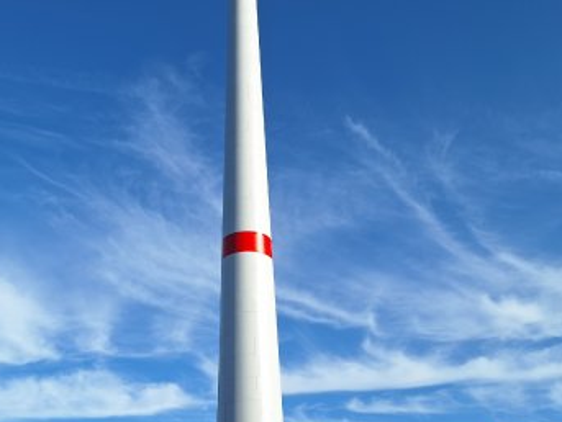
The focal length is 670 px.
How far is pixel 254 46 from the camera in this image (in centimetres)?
5109

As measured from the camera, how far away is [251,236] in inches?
1641

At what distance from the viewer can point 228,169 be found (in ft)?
148

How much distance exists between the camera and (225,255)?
41.8 meters

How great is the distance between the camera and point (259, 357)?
38.1 m

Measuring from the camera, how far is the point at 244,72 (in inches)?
1937

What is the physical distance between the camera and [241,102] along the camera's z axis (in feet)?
157

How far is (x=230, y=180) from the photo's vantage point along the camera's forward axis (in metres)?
44.3

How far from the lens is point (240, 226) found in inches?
1656
